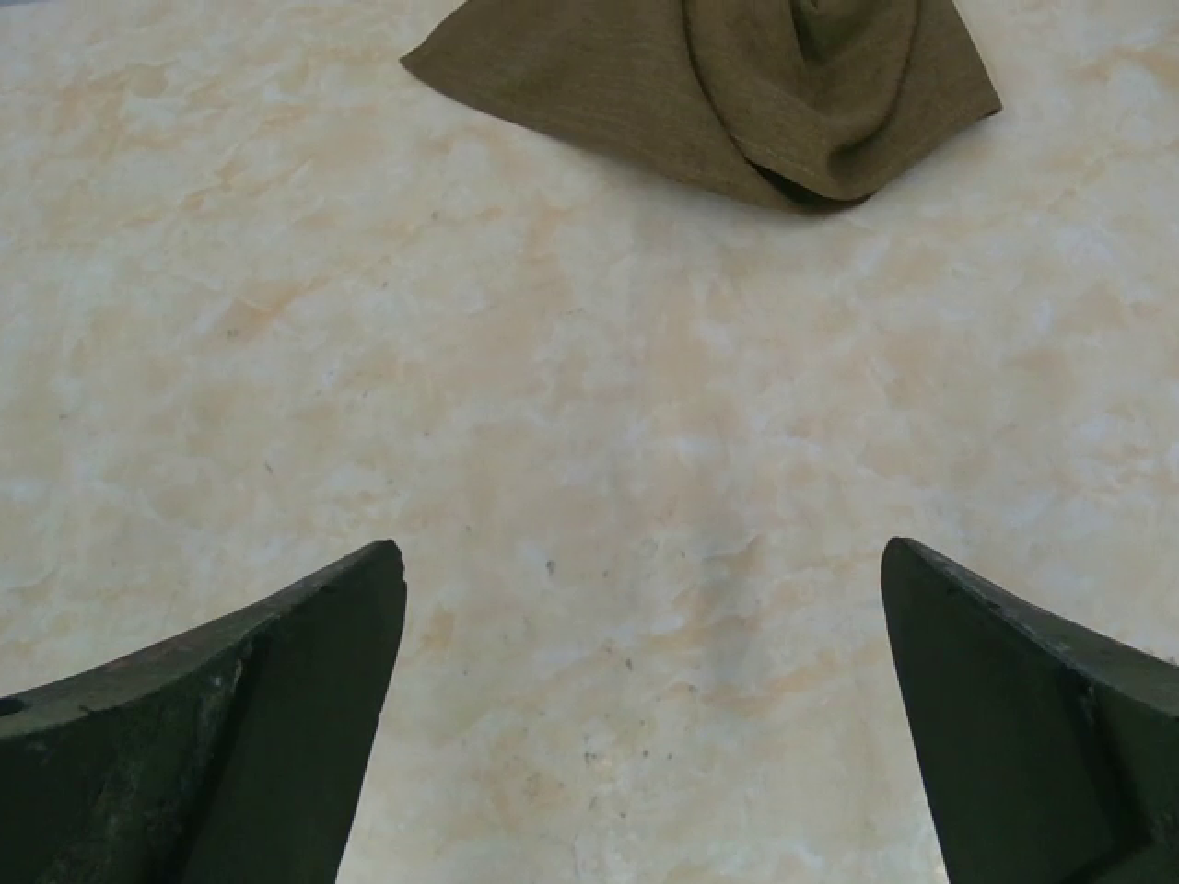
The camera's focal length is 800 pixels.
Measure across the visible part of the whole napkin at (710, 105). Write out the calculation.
True span ≈ 28.4 cm
Edge pixels: (470, 105), (1001, 105)
Span in pixels = 1001 − 470 = 531 px
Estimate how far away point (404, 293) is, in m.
0.419
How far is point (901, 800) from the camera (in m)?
0.314
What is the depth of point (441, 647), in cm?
35.7
